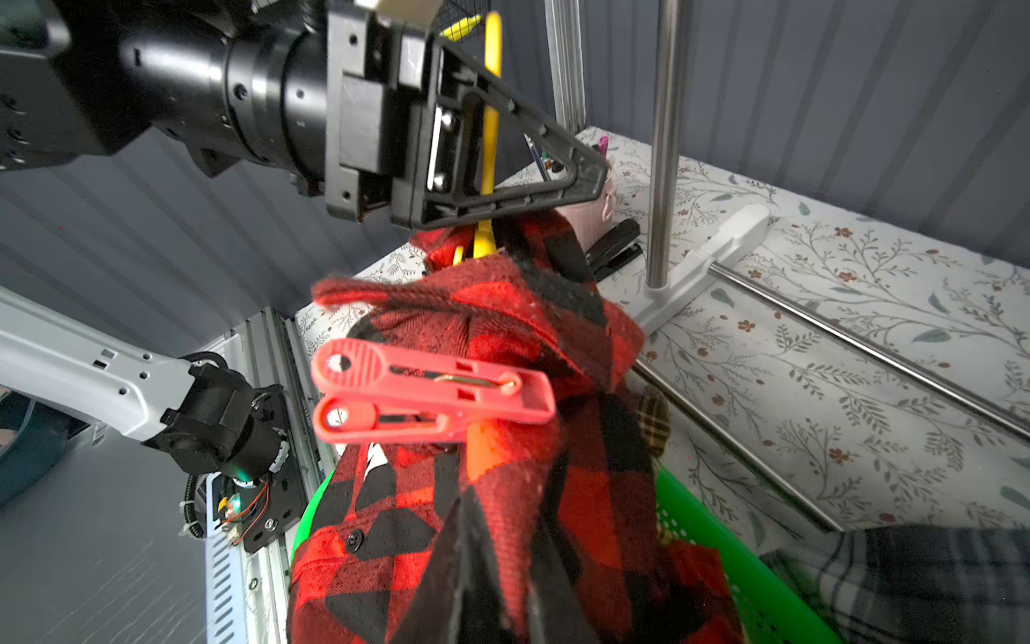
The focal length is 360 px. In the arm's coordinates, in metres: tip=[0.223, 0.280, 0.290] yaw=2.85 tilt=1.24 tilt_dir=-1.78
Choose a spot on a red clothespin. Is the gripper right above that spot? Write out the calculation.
Red clothespin: pixel (384, 385)
Going straight down, the gripper lands at: (501, 522)
Gap right in the picture ≈ -0.016 m
Gap up in the picture ≈ 0.014 m
Picture right, in the arm's axes = (cos(yaw), sin(yaw)) = (cos(2.85), sin(2.85)) = (-0.958, 0.287)
Picture up, in the arm's axes = (-sin(yaw), cos(yaw)) = (-0.287, -0.958)
Move = gap right * picture right + gap up * picture up = -0.016 * (-0.958, 0.287) + 0.014 * (-0.287, -0.958) = (0.011, -0.018) m
New position = tip + move = (0.223, 0.280) + (0.011, -0.018) = (0.234, 0.262) m
Distance to move = sqrt(0.011^2 + (-0.018)^2) = 0.021 m
Lined up (within 0.02 m)? 0.021 >= 0.02, so no
